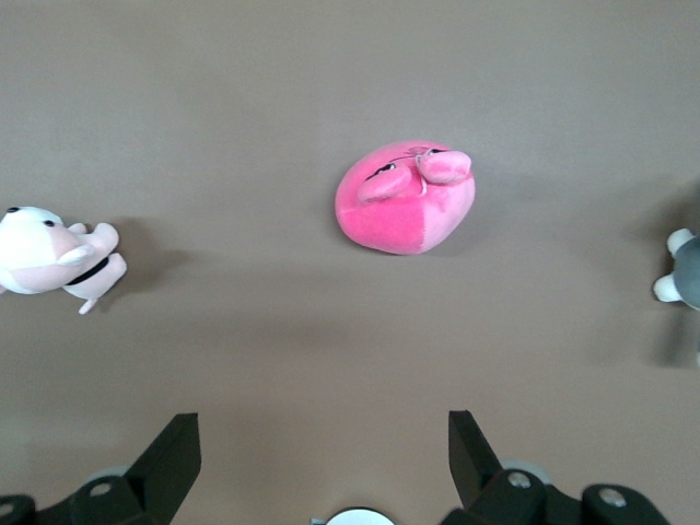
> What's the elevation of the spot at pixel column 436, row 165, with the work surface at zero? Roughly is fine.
17 cm
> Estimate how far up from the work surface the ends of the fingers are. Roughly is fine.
51 cm
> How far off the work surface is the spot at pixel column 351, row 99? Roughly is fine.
0 cm
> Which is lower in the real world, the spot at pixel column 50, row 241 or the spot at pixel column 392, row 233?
the spot at pixel column 392, row 233
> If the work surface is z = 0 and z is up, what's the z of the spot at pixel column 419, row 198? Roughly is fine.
14 cm
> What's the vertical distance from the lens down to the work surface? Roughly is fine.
66 cm
